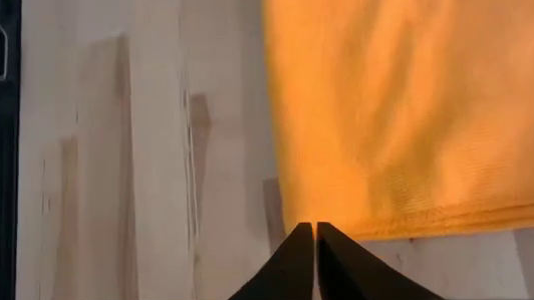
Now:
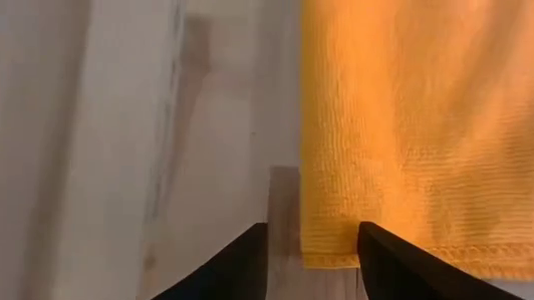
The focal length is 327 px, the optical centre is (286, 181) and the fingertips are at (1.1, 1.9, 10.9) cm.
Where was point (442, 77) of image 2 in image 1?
[365, 105]
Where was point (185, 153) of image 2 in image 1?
[205, 181]
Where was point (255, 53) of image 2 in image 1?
[240, 108]
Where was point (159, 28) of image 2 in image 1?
[174, 107]
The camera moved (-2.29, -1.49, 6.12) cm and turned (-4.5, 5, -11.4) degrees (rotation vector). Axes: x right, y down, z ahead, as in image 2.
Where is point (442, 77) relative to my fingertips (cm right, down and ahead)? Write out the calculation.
Match in image 1: (365, 105)
Lens distortion: small
Without the rotation = (365, 105) rotated by (4.5, -5, 11.4) degrees = (353, 94)
Shift in x = 353 − 442 = -89 px
Pixels from centre = 353 − 286 = 67 px
Depth = (focal length × move right − pixels from centre × move ahead) ÷ shift = (327 × (-2.29) − 67 × 6.12) ÷ (-89) = (-748.83 − 410.04) ÷ (-89) = -1158.87 ÷ (-89) = 13.0 cm
Right of the camera = (x − centre x) × depth ÷ focal length = (442 − 286) × 13.0 ÷ 327 = 6.2 cm
Down from the camera = (y − centre y) × depth ÷ focal length = (77 − 181) × 13.0 ÷ 327 = -4.1 cm
From the fingertips = (right, down, depth) − fingertips = (6.2, -4.1, 13.0) − (1.1, 1.9, 10.9) = (5.1, -6.0, 2.1) cm
Between the fingers? no
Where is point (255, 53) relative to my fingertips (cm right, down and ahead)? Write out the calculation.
Match in image 1: (240, 108)
Lens distortion: small
Without the rotation = (240, 108) rotated by (4.5, -5, 11.4) degrees = (228, 68)
Shift in x = 228 − 255 = -27 px
Pixels from centre = 228 − 286 = -58 px
Depth = (focal length × move right − pixels from centre × move ahead) ÷ shift = (327 × (-2.29) − (-58) × 6.12) ÷ (-27) = (-748.83 − (-354.96)) ÷ (-27) = -393.87 ÷ (-27) = 14.6 cm
Right of the camera = (x − centre x) × depth ÷ focal length = (255 − 286) × 14.6 ÷ 327 = -1.4 cm
Down from the camera = (y − centre y) × depth ÷ focal length = (53 − 181) × 14.6 ÷ 327 = -5.7 cm
From the fingertips = (right, down, depth) − fingertips = (-1.4, -5.7, 14.6) − (1.1, 1.9, 10.9) = (-2.5, -7.6, 3.7) cm
Between the fingers? no
